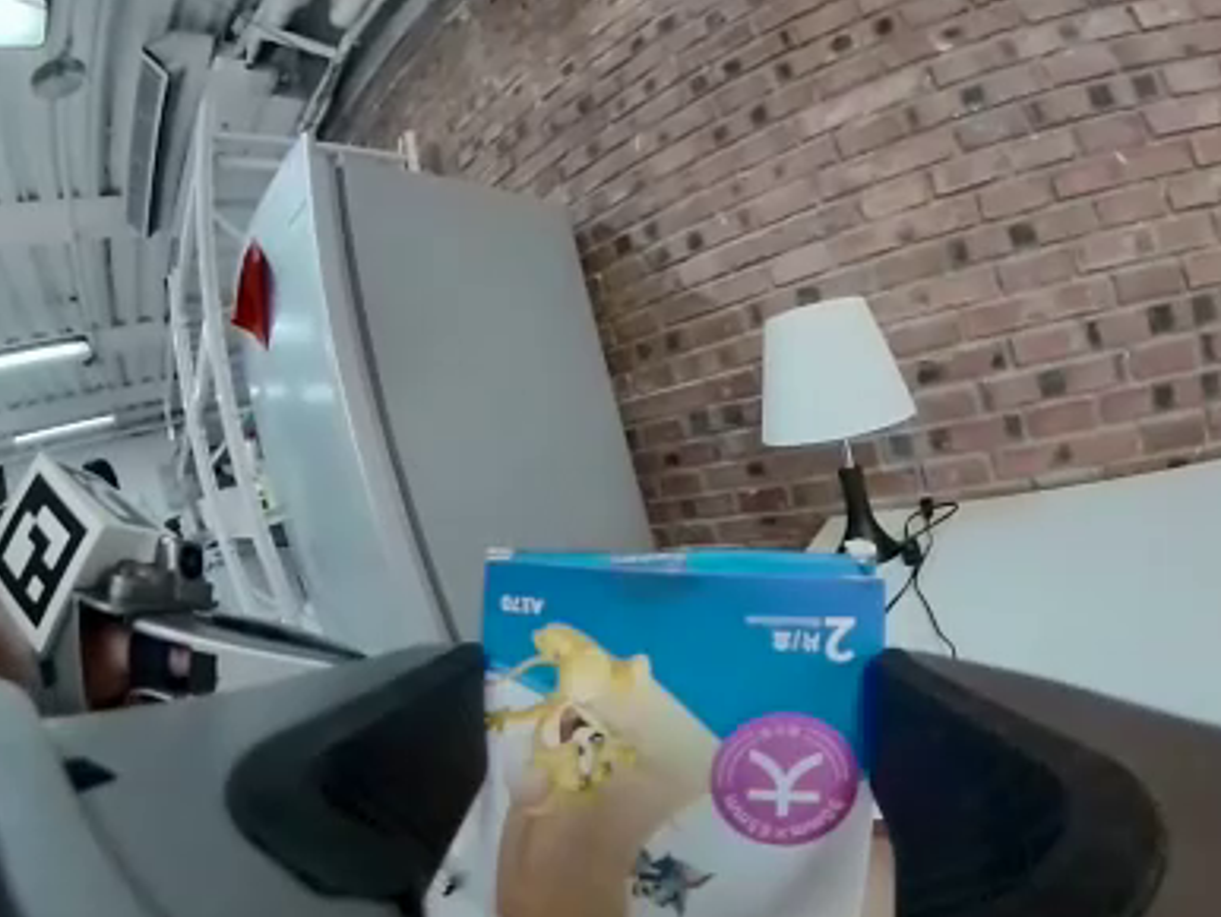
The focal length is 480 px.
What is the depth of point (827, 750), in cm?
7.6
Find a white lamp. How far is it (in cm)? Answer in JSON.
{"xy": [830, 368], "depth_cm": 58.0}
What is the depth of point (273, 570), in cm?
79.0
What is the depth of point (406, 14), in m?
1.250
